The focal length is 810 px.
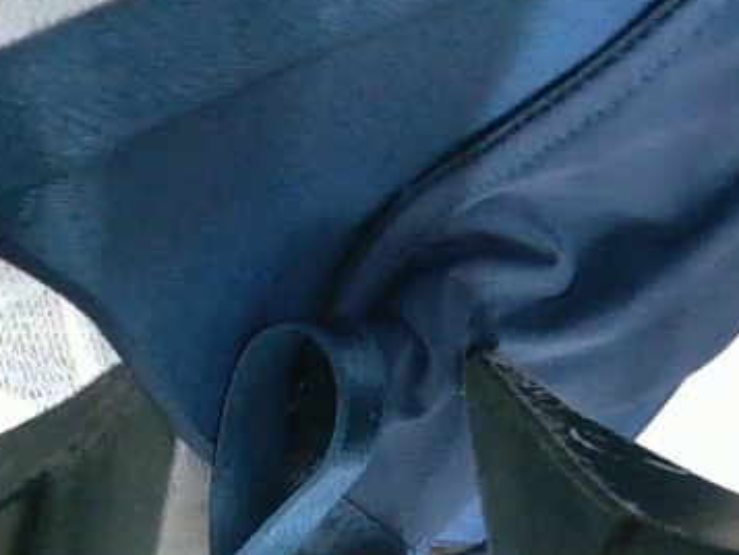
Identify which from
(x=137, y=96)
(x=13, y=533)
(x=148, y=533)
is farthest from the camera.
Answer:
(x=148, y=533)

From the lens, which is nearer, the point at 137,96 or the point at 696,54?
the point at 137,96

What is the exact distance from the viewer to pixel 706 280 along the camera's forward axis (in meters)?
0.160

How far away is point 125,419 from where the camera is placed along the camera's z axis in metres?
0.109

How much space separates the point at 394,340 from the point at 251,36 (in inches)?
2.32

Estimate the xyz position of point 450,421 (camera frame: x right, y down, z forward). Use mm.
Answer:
(15, 27, 152)

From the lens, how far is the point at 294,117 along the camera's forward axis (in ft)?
0.377

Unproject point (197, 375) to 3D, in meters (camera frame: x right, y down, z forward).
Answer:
(-0.027, 0.015, 0.126)

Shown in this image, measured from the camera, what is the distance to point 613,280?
15.0cm

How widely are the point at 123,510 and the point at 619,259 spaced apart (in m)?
0.096

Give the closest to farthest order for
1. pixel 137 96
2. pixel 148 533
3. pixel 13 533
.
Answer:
pixel 13 533 → pixel 137 96 → pixel 148 533

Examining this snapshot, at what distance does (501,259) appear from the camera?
0.137m

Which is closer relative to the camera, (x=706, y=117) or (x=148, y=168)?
(x=148, y=168)

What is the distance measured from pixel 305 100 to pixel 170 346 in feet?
0.138

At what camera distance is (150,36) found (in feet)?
0.305

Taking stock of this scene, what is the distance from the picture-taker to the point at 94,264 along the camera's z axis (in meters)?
0.110

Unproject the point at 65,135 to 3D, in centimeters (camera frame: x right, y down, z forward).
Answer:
(-3.6, -1.7, 9.4)

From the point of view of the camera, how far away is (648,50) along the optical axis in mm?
125

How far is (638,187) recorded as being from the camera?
0.479 feet

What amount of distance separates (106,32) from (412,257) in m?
0.062

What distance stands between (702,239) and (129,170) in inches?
4.14

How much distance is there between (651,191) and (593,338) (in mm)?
29

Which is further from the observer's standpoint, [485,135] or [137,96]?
[485,135]
